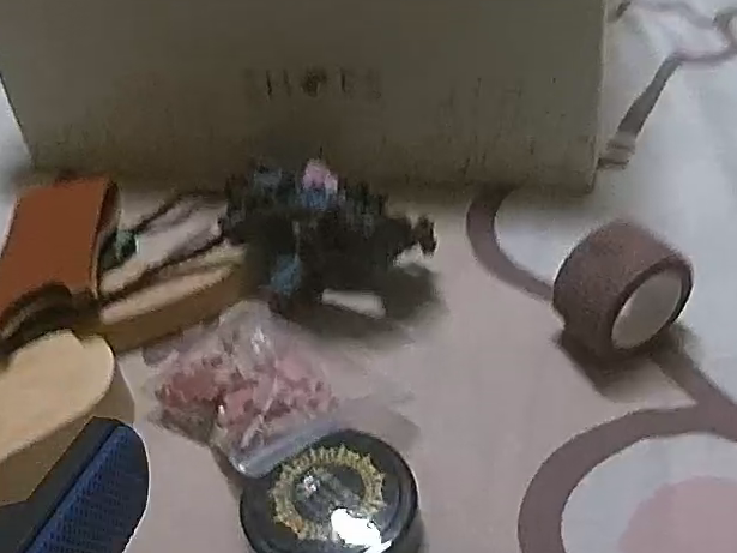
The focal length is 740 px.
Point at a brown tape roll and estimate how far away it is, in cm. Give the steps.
Pixel: (621, 288)
Edge pixels: (579, 346), (657, 237)
Size in the image = sqrt((657 - 579)^2 + (346 - 237)^2) = 134 px
Physical size ≈ 4.1 cm
Depth = focal length * physical size / size in the image = 740 * 4.1 / 134 = 22.6 cm
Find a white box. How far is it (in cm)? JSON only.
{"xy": [408, 55], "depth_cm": 28.9}
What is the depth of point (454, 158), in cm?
31.7
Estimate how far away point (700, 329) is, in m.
0.246
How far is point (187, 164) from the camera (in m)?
0.338
